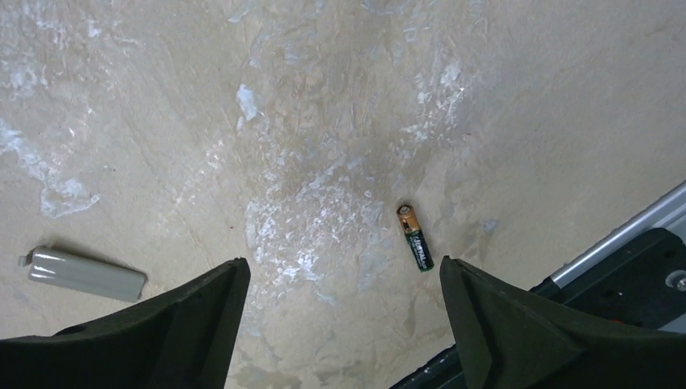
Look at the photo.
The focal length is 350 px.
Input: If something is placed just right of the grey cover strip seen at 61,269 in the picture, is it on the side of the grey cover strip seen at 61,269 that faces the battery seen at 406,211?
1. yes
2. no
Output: 1
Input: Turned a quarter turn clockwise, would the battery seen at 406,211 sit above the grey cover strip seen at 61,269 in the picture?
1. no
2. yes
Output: 1
